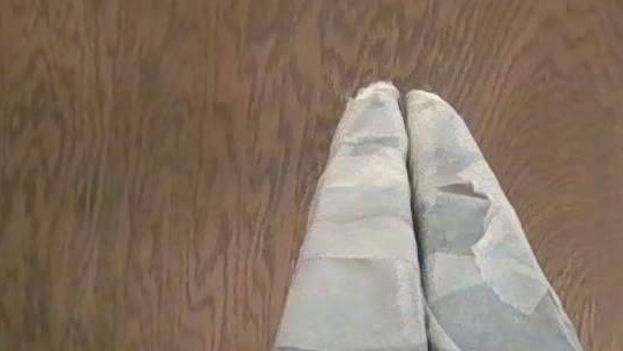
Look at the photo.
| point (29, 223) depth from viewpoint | 65.0cm |
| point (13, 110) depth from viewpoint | 65.7cm |
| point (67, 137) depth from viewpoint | 65.7cm |
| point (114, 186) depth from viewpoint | 65.5cm |
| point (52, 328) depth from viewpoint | 64.3cm |
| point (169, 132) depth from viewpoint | 66.0cm |
